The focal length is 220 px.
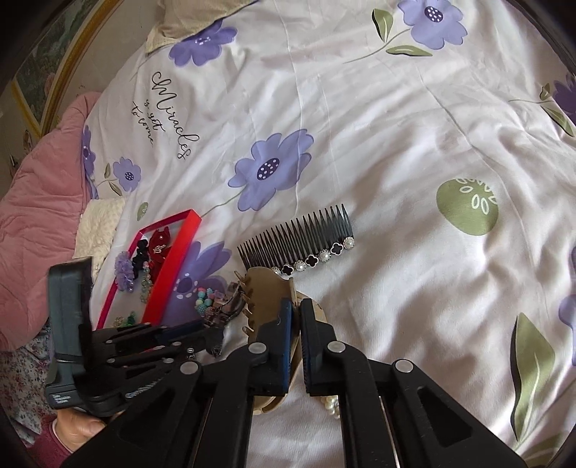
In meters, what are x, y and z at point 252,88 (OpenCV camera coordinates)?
(-0.080, -0.320, 0.359)

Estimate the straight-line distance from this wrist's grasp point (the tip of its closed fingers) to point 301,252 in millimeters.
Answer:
85

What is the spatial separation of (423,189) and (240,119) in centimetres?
37.1

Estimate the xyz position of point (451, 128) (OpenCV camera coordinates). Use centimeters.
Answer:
(21.4, -16.1, 21.0)

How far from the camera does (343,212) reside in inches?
8.30

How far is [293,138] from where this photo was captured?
0.34 metres

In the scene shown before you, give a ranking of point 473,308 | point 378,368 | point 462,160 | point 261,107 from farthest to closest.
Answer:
point 261,107 > point 462,160 > point 473,308 > point 378,368

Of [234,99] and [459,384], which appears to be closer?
[459,384]

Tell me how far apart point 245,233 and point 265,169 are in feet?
0.40

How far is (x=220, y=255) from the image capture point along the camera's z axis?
0.957ft

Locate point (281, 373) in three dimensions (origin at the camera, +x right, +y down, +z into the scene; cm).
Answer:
(-0.4, 4.4, 6.9)

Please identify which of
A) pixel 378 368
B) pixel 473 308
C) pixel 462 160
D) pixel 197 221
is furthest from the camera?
pixel 197 221

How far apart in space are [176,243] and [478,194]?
0.38 m

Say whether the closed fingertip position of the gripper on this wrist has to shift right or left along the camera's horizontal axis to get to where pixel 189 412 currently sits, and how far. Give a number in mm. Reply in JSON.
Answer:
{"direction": "left", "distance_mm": 33}

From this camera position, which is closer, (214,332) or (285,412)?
(285,412)

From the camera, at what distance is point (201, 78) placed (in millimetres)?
341

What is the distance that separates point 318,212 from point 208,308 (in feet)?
0.54

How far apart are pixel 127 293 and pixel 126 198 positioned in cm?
41.7

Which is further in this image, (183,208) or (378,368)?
(183,208)

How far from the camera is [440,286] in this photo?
13.6cm

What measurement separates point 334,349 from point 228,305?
6.40 inches

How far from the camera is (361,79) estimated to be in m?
0.30

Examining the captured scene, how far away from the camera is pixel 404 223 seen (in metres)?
0.17

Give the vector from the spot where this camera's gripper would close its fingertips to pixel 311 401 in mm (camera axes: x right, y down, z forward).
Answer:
(12, 72, -1)

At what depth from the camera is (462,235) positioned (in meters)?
0.14

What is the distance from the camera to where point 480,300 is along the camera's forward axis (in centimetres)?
11.4

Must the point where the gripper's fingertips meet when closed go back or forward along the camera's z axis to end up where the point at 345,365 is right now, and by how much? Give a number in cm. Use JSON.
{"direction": "back", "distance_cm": 6.1}
